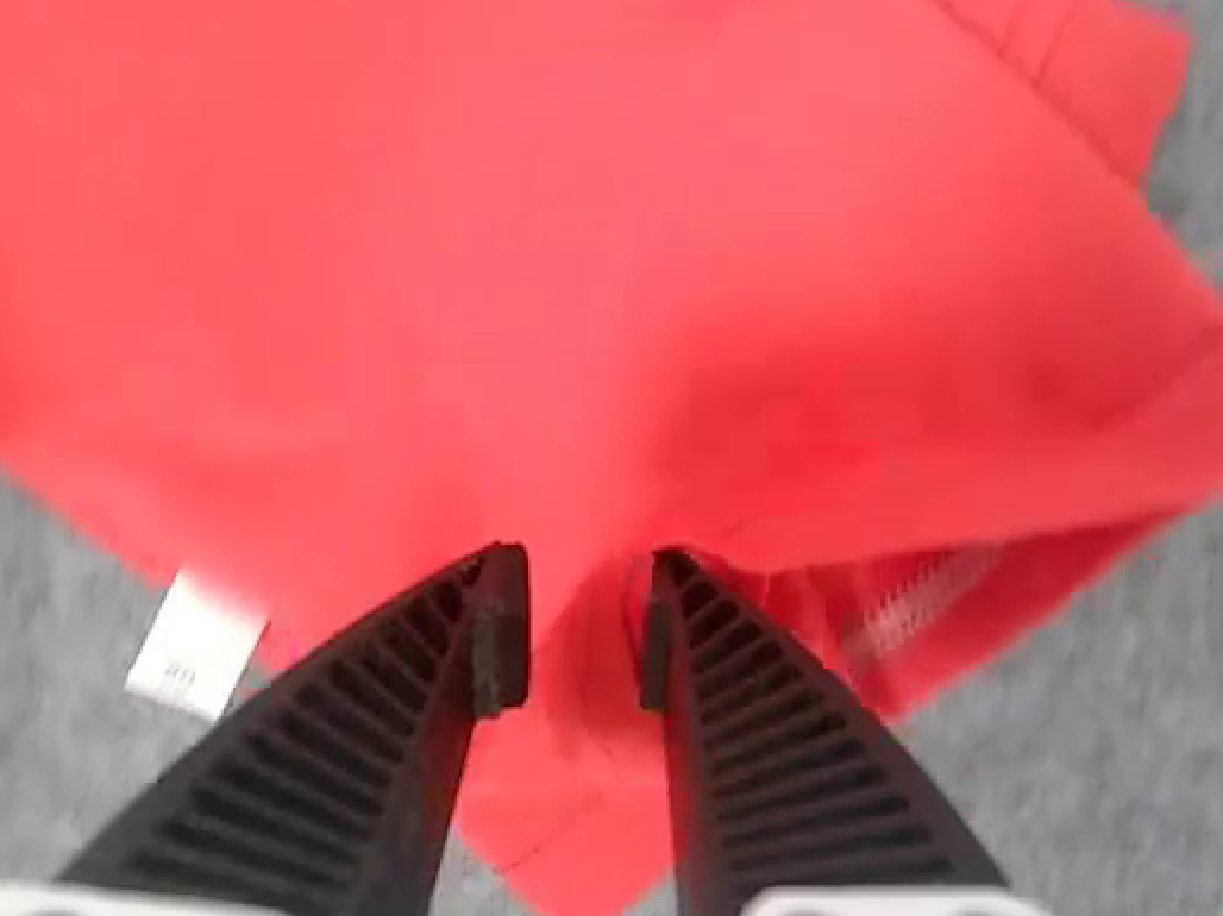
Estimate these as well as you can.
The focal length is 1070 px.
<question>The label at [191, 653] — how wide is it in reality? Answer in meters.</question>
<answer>roughly 0.017 meters</answer>
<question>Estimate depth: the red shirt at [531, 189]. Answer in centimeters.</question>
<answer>I'd say 17.1 centimeters.</answer>
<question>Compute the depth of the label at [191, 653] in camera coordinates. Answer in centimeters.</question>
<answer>Around 18.1 centimeters.</answer>
